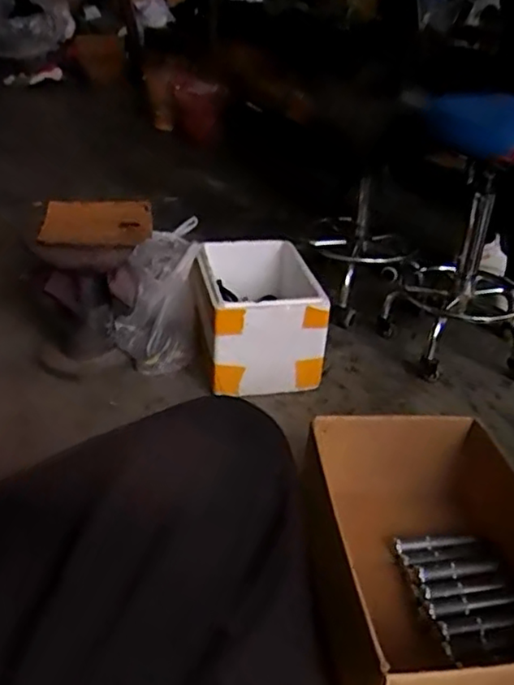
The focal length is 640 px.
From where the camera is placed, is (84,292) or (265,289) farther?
(265,289)

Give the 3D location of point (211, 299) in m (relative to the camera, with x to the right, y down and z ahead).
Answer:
(-0.086, -0.083, 1.214)

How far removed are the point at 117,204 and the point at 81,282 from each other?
0.734 feet

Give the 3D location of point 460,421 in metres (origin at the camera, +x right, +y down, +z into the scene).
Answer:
(0.328, 0.127, 1.043)

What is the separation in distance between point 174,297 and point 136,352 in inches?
5.69

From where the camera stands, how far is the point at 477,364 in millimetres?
1507

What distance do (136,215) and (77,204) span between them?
123 millimetres

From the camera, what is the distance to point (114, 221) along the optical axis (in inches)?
51.46

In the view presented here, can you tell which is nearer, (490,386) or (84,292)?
(84,292)

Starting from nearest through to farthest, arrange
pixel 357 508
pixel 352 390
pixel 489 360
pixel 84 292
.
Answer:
1. pixel 357 508
2. pixel 84 292
3. pixel 352 390
4. pixel 489 360

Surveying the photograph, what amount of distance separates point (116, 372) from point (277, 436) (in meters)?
0.898

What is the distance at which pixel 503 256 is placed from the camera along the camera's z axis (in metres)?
1.894

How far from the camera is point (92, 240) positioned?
4.136ft

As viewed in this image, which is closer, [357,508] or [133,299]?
[357,508]

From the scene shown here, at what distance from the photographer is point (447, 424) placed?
1.034 metres

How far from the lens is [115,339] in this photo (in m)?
1.398

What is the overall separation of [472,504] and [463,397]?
1.441ft

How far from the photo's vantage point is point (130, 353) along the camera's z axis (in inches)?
54.25

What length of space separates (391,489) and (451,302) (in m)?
0.555

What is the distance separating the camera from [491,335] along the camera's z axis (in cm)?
155.7

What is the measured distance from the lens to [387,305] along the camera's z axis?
1.621 m

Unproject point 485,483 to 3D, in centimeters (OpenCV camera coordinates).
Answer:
(34.3, 21.1, 97.5)

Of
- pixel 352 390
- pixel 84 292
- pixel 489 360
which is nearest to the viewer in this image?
pixel 84 292
